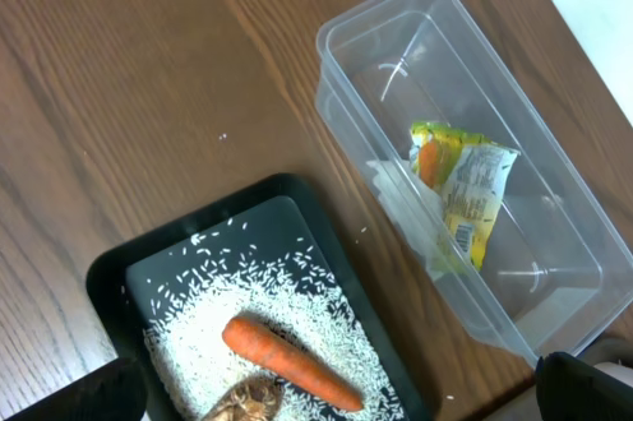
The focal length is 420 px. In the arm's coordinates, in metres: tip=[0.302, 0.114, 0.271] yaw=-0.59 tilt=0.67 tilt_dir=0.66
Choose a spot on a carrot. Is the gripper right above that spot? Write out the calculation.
Carrot: pixel (250, 338)
Going straight down, the gripper lands at: (262, 321)
Offset right in the image ≈ -0.011 m
Offset up in the image ≈ -0.012 m
Image right, in the arm's axes = (cos(yaw), sin(yaw)) = (cos(-0.59), sin(-0.59)) = (0.831, -0.556)
Image up, in the arm's axes = (-sin(yaw), cos(yaw)) = (0.556, 0.831)
Move = offset right × image right + offset up × image up = -0.011 × (0.831, -0.556) + (-0.012) × (0.556, 0.831) = (-0.016, -0.004) m
New position = tip + move = (0.302, 0.114) + (-0.016, -0.004) = (0.286, 0.110) m
Distance to move = √((-0.016)² + (-0.004)²) = 0.016 m
Lined up (within 0.02 m)? 0.016 < 0.02, so yes
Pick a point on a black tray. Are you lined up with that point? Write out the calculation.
Black tray: pixel (144, 253)
Going straight down, the gripper lands at: (262, 321)
Offset right in the image ≈ -0.099 m
Offset up in the image ≈ 0.055 m
Image right, in the arm's axes = (cos(yaw), sin(yaw)) = (cos(-0.59), sin(-0.59)) = (0.831, -0.556)
Image up, in the arm's axes = (-sin(yaw), cos(yaw)) = (0.556, 0.831)
Move = offset right × image right + offset up × image up = -0.099 × (0.831, -0.556) + 0.055 × (0.556, 0.831) = (-0.052, 0.101) m
New position = tip + move = (0.302, 0.114) + (-0.052, 0.101) = (0.250, 0.215) m
Distance to move = √((-0.052)² + 0.101²) = 0.114 m
Lined up (within 0.02 m)? 0.114 ≥ 0.02, so no
